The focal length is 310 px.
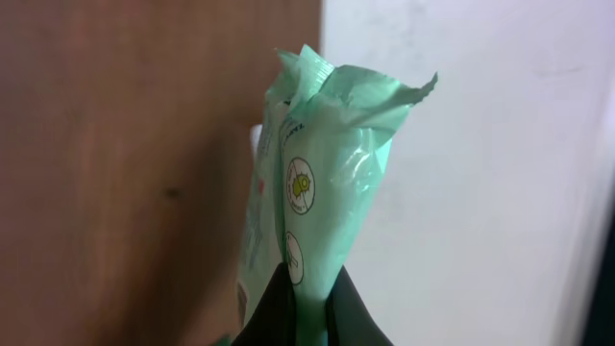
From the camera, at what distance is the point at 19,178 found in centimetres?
23.2

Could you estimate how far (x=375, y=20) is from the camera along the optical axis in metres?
0.440

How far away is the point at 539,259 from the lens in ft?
1.208

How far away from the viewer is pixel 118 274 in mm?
304

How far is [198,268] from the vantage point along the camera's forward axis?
381 mm

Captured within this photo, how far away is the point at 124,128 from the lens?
0.285 metres

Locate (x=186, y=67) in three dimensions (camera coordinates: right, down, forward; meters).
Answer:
(-0.123, -0.108, 0.323)

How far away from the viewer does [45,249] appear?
0.830ft

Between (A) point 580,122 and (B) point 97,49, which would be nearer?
(B) point 97,49

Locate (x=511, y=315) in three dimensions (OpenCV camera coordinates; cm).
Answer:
(26.6, 18.5, 39.6)

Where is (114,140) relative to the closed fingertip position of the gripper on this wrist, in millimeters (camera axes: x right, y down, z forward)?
(-172, -63, 186)

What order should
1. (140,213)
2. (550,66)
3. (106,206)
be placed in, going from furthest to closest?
1. (550,66)
2. (140,213)
3. (106,206)

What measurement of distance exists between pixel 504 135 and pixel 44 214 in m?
0.470

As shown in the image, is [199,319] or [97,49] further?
[199,319]

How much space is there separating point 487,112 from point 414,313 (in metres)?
0.312

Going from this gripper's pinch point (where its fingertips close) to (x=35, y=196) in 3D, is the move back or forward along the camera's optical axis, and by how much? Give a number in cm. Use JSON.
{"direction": "forward", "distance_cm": 14.7}

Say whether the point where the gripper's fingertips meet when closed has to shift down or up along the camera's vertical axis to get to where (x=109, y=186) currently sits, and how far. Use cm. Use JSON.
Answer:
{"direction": "up", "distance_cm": 2.1}

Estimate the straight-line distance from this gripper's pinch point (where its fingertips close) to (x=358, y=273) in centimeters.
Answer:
46.4

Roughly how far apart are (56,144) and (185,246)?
0.556 ft

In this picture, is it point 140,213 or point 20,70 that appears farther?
point 140,213

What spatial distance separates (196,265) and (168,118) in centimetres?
17.9

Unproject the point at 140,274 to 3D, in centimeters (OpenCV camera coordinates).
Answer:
(-17.0, 10.7, 32.2)

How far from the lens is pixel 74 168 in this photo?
0.259m

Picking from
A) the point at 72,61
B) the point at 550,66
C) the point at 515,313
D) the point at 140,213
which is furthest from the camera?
the point at 515,313

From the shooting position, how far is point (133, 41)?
27.8 cm

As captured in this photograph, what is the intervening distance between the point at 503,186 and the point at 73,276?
46.5 cm

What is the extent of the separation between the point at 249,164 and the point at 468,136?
0.935 ft
